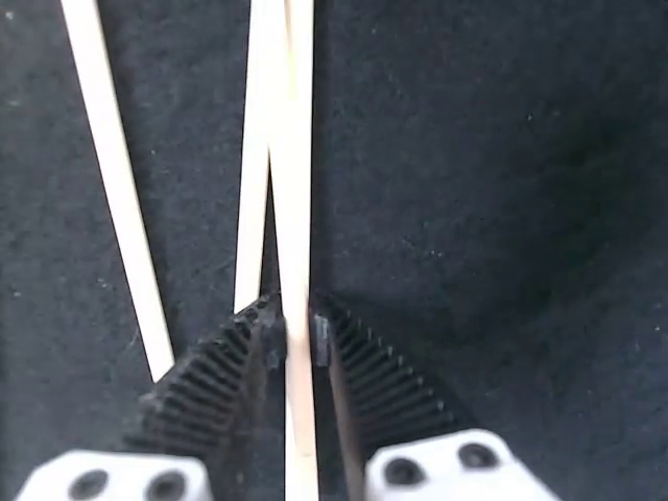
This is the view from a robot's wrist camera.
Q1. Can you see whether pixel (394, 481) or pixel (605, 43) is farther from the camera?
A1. Looks like pixel (605, 43).

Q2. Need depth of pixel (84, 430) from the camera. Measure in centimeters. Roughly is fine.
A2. That's 13 centimetres.

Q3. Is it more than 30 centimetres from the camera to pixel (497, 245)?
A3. nope

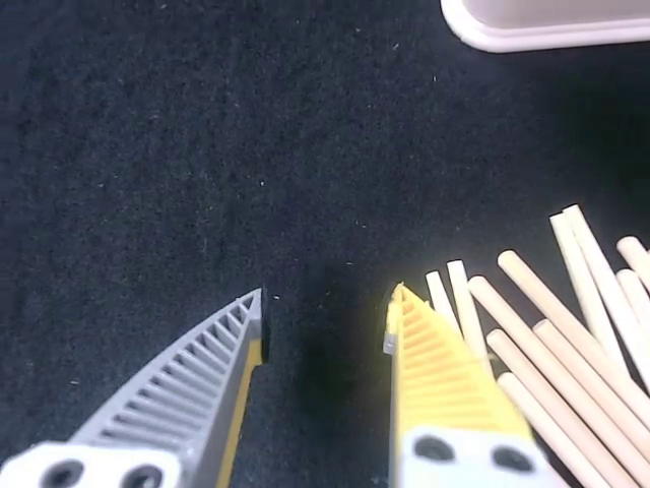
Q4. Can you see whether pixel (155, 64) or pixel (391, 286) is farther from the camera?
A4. Looks like pixel (155, 64).

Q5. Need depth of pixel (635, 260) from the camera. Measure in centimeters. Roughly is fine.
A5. That's 14 centimetres.

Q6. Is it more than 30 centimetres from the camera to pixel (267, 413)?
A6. nope

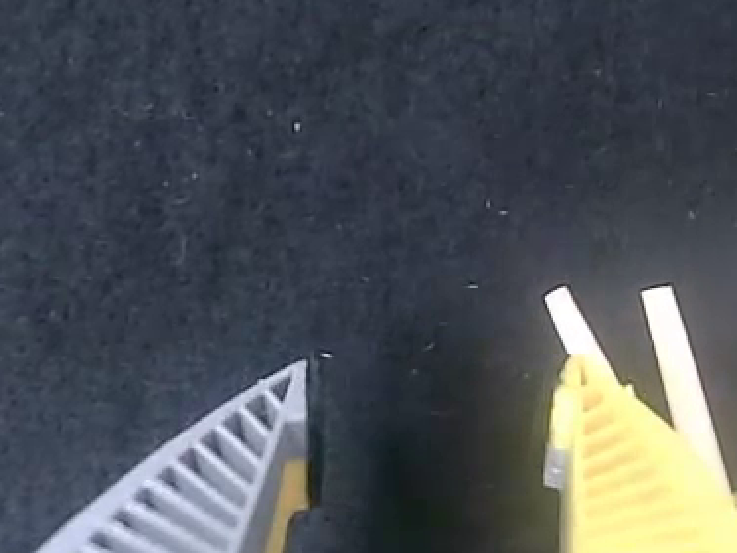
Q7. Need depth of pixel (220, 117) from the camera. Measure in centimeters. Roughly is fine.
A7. That's 15 centimetres.

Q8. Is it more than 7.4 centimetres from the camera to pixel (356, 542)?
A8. yep

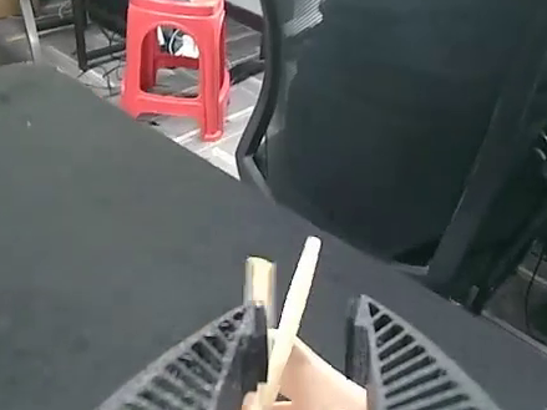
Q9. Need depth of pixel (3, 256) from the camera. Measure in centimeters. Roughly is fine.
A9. That's 39 centimetres.

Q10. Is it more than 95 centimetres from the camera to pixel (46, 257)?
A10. nope

